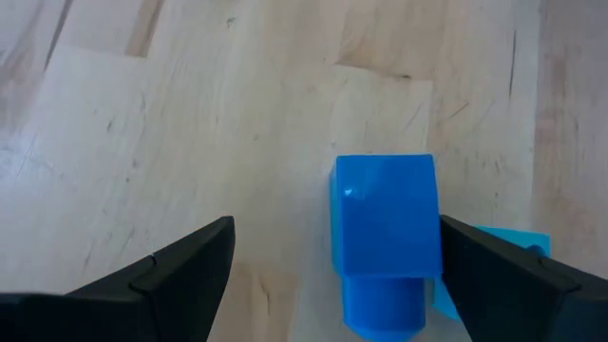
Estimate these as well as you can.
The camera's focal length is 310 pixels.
Find the distance between pixel x=336, y=95 and the camera. Roughly is fine. Answer: 14 cm, roughly.
For this image, determine the depth of pixel x=433, y=183. Roughly is fine. Answer: It's roughly 10 cm from the lens.
what is distance of pixel x=93, y=67 to the camera
Roughly is fine. Answer: Approximately 14 cm.
